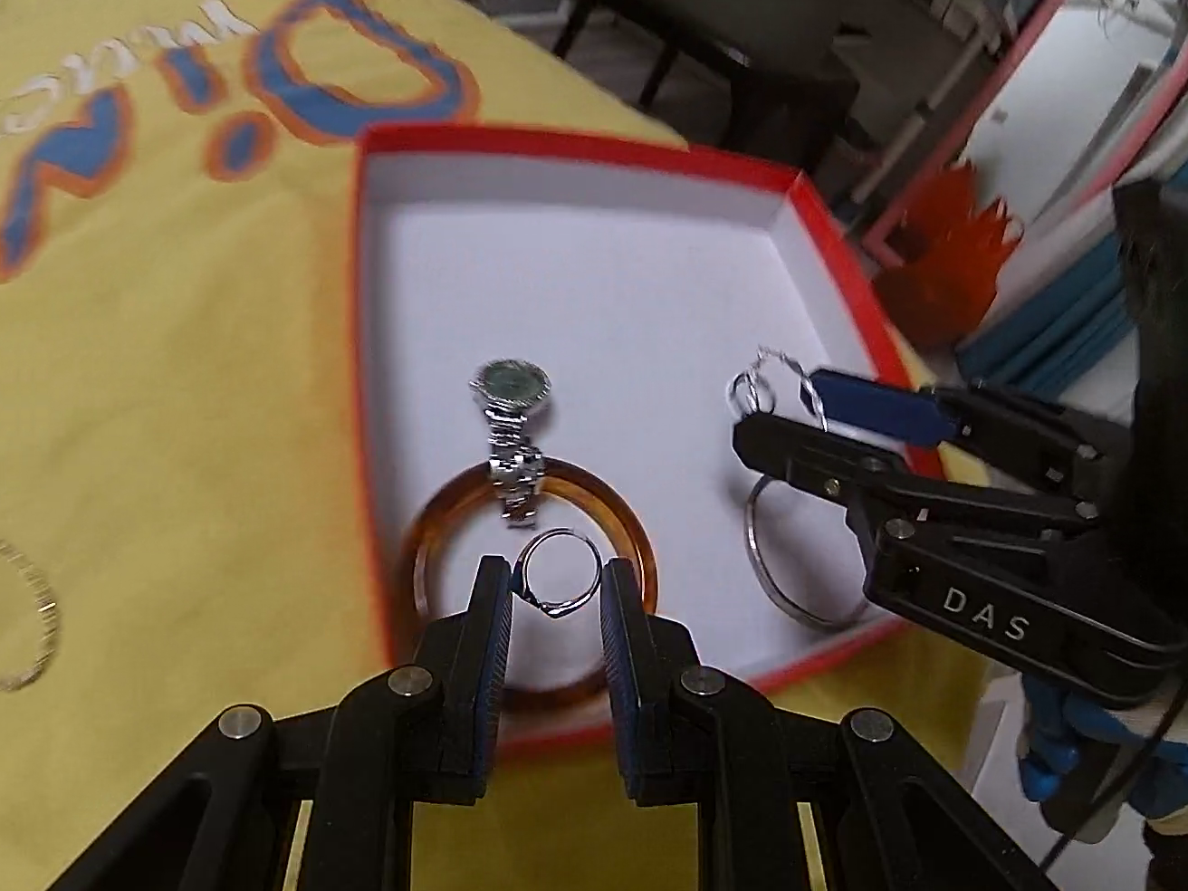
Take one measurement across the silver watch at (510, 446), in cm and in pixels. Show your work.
Physical size: about 5.4 cm
Endpoints: (510, 359), (510, 526)
Size in pixels = 526 - 359 = 167 px
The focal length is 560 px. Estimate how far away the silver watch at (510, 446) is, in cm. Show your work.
Distance = focal length * physical size / size in pixels = 560 * 5.4 / 167 = 18.1 cm
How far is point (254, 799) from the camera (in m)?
0.051
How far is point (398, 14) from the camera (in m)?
0.305
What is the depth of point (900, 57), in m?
0.875
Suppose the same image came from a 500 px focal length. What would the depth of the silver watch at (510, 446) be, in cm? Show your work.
Distance = focal length * physical size / size in pixels = 500 * 5.4 / 167 = 16.2 cm
